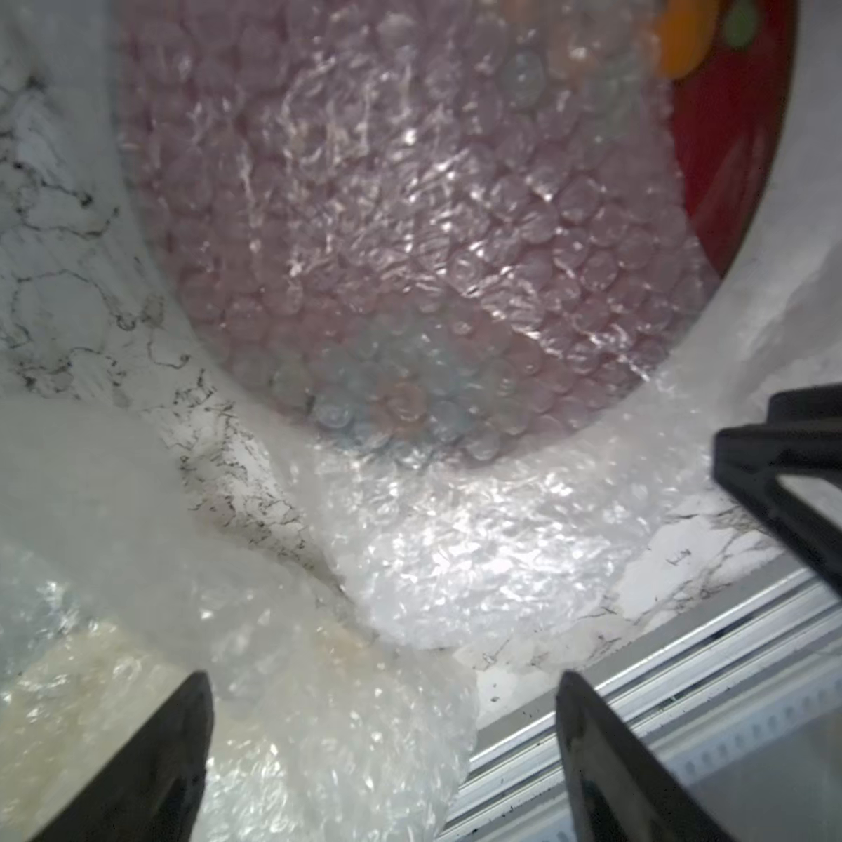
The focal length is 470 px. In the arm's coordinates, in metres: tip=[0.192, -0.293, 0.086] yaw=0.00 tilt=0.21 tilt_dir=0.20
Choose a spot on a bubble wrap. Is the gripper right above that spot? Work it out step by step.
Bubble wrap: pixel (408, 182)
Going straight down, the gripper lands at: (329, 494)
Offset right in the picture ≈ 0.025 m
Offset up in the picture ≈ 0.089 m
Picture right, in the arm's axes = (cos(yaw), sin(yaw)) = (cos(0.00), sin(0.00)) = (1.000, 0.000)
Picture up, in the arm's axes = (-sin(yaw), cos(yaw)) = (0.000, 1.000)
Move = offset right * picture right + offset up * picture up = 0.025 * (1.000, 0.000) + 0.089 * (0.000, 1.000) = (0.025, 0.089) m
New position = tip + move = (0.192, -0.293) + (0.025, 0.089) = (0.217, -0.204) m
Length of the move = sqrt(0.025^2 + 0.089^2) = 0.092 m
Lined up (within 0.02 m)? 0.092 >= 0.02, so no
